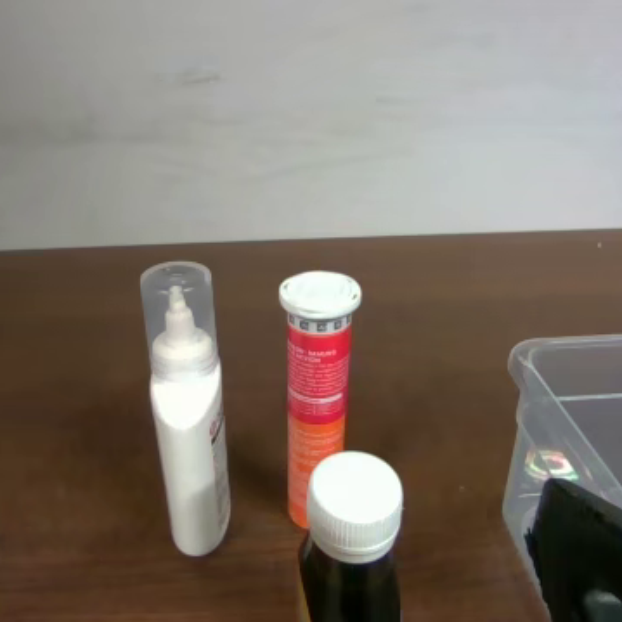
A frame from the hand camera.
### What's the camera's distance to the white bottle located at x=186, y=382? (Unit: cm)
24.3 centimeters

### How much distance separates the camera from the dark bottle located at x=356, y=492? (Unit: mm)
175 millimeters

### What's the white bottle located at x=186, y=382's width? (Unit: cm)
2.9 centimeters

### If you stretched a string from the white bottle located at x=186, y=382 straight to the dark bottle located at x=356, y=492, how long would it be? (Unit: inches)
3.8 inches

